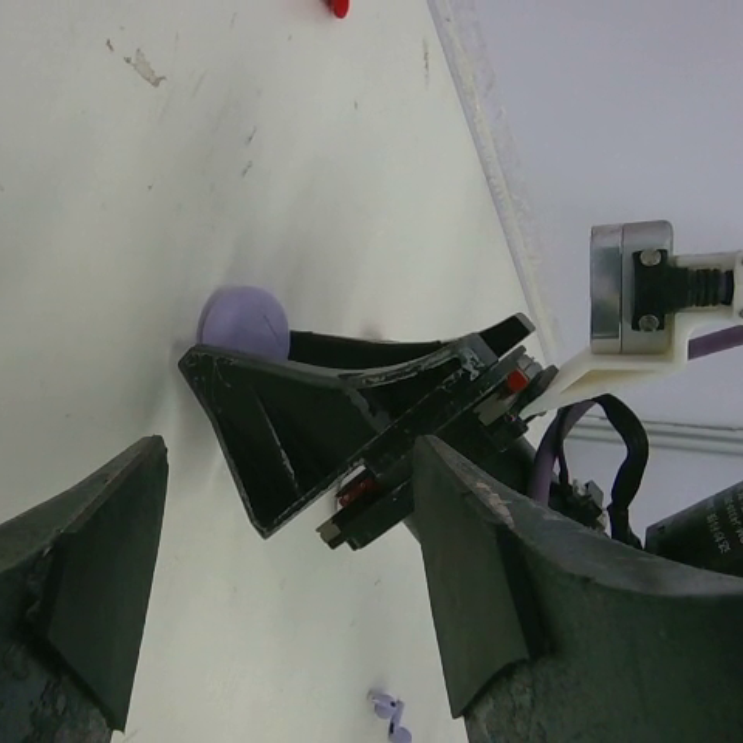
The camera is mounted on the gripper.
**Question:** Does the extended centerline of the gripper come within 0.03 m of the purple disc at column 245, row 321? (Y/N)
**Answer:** N.

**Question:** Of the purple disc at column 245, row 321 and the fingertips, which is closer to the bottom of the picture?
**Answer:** The fingertips.

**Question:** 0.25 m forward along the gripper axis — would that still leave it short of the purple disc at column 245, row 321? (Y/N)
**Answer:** N.

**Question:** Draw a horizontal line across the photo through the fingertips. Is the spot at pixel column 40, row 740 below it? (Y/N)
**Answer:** Y.

